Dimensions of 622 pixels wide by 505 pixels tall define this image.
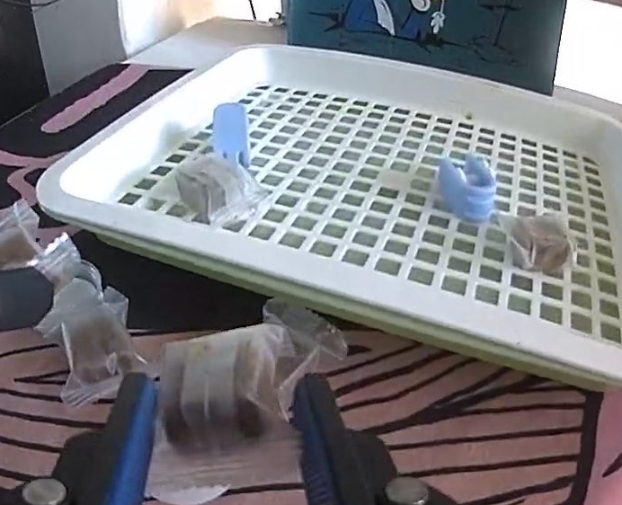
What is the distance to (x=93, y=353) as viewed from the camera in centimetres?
18.3

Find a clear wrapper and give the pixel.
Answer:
(215, 394)

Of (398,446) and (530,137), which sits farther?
(530,137)

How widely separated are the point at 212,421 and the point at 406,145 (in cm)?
25.4

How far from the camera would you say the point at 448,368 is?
213mm

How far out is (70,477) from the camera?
0.077 meters

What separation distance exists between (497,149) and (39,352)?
0.289 metres

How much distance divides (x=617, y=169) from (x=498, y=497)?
23.9 cm

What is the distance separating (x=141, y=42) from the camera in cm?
53.9

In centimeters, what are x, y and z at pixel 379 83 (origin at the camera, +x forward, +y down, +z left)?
(38.3, -12.1, -5.2)

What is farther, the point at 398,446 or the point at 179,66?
the point at 179,66

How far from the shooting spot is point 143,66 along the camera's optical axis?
0.451 metres

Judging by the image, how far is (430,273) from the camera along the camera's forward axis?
241mm

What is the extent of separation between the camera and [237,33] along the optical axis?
1.802 feet

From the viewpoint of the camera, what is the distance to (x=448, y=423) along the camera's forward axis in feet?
0.632

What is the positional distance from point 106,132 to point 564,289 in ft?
0.820

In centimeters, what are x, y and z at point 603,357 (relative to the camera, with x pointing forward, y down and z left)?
(17.3, 3.6, -10.4)

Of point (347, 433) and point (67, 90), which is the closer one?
point (347, 433)
